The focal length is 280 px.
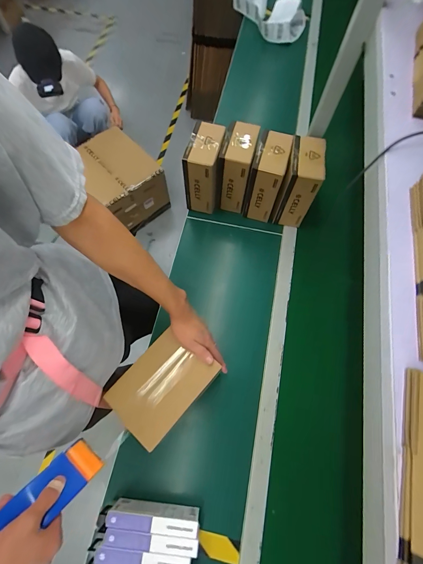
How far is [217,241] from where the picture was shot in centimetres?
89.4

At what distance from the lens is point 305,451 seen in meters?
0.616

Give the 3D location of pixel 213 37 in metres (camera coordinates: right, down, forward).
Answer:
(0.011, -1.565, 1.768)

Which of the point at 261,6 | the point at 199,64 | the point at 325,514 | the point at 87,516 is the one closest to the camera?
the point at 325,514

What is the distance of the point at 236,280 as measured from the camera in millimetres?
913

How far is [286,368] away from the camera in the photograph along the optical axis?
2.232 ft

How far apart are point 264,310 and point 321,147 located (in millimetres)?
491

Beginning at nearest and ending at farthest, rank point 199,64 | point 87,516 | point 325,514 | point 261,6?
point 325,514
point 87,516
point 261,6
point 199,64

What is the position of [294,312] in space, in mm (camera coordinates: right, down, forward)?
(207, 77, 694)

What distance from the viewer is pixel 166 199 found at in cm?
166.6

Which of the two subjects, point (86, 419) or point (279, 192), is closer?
point (86, 419)

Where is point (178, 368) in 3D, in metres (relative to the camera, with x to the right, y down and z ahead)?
(-0.066, 0.174, 0.554)

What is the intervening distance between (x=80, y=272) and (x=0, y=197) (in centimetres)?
22.9

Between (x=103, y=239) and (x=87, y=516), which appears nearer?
(x=103, y=239)

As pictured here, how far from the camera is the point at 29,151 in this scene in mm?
281

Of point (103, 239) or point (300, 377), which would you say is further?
point (300, 377)

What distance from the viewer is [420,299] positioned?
0.293m

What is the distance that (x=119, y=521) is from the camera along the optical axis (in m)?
0.526

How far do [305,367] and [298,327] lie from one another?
9.3 cm

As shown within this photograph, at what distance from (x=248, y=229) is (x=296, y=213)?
0.150m

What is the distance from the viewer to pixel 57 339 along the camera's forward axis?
0.394m

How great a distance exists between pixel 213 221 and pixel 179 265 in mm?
188

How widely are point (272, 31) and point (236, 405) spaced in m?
1.608
